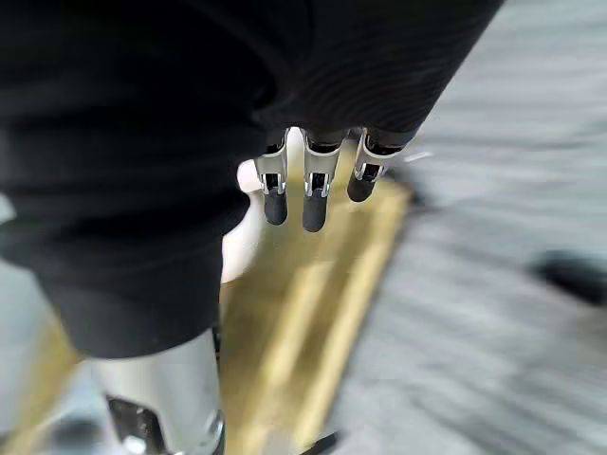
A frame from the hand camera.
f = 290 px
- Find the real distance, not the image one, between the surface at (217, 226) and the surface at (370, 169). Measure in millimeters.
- 106 mm
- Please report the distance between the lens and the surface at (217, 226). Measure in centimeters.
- 5.6 cm
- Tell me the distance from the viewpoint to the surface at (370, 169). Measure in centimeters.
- 14.2 cm
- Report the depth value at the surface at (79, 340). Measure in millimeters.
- 53 mm
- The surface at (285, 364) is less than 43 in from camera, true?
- yes
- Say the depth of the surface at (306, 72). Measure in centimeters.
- 6.0 cm
